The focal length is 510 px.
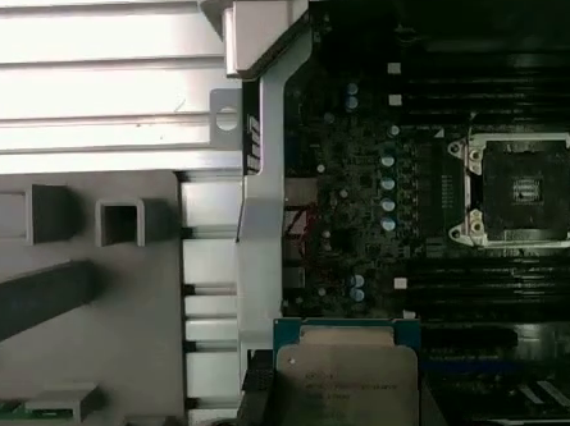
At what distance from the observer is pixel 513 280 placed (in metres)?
0.325

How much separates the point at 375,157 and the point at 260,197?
5.90 inches

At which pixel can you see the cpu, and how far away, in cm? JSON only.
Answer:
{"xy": [343, 407], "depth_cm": 15.3}

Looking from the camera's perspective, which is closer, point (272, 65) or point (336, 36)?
point (272, 65)

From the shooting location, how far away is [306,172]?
33.1 cm

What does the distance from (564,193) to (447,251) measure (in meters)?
0.084

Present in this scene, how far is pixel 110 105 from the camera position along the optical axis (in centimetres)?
36.2

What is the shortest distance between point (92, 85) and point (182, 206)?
0.107 m

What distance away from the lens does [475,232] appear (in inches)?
12.79

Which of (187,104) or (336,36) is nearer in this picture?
(336,36)

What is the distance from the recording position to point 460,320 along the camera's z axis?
1.079 feet

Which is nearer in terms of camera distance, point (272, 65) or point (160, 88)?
point (272, 65)

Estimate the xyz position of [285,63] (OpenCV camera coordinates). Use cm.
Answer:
(0.0, -5.9, 19.8)

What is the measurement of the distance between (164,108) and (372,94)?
0.145m

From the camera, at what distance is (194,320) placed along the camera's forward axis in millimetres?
363

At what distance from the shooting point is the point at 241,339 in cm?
18.7

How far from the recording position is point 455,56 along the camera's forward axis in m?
0.322

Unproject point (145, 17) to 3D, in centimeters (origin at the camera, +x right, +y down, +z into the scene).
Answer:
(-9.8, -13.8, 35.8)
